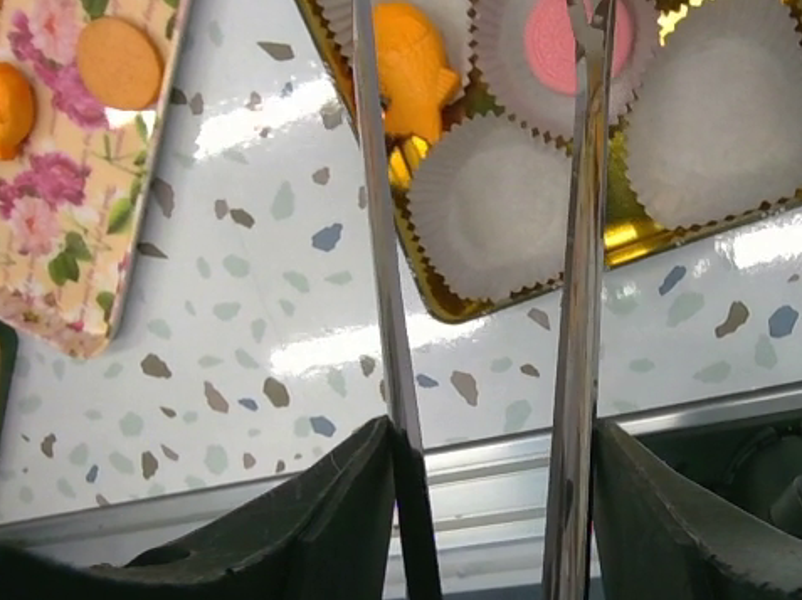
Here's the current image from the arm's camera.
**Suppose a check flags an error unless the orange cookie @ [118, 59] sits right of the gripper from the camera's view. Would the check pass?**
no

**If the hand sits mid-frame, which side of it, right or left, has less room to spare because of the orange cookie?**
left

